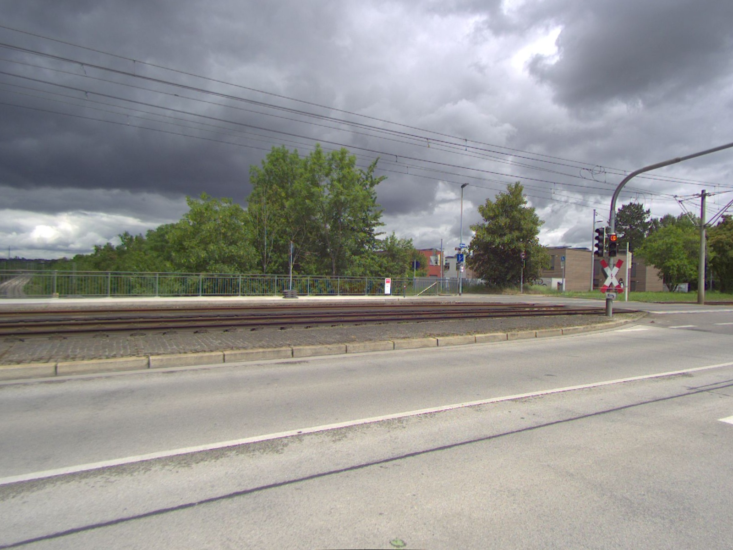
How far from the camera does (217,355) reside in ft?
26.0

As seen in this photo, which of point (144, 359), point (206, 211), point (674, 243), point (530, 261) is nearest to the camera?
point (144, 359)

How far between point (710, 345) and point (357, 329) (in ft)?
27.2

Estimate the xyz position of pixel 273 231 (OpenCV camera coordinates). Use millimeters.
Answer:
(-6383, -2866, 31118)

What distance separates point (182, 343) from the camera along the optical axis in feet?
27.4

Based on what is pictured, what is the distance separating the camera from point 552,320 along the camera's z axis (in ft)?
44.6

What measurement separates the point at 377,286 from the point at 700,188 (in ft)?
75.4

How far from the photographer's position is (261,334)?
9647 mm

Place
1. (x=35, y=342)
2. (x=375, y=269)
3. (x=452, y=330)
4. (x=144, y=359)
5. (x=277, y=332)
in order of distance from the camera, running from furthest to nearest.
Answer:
(x=375, y=269) > (x=452, y=330) > (x=277, y=332) > (x=35, y=342) > (x=144, y=359)

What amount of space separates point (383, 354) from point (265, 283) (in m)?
22.6

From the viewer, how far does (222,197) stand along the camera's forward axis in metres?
28.4

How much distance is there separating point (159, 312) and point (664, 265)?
47.1m

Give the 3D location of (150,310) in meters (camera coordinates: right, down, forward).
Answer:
(-6.46, 1.00, 13.59)

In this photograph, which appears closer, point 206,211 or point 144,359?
point 144,359

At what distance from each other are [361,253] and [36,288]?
19.9 meters

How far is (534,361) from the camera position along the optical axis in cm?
802

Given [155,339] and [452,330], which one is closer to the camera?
[155,339]

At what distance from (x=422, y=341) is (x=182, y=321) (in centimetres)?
637

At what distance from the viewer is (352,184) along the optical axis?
30.4 metres

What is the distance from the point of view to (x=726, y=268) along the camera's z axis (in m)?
49.8

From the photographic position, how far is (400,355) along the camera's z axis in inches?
338

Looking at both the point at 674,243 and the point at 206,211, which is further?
the point at 674,243

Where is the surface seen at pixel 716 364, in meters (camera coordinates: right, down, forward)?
(6.41, 1.56, 8.13)
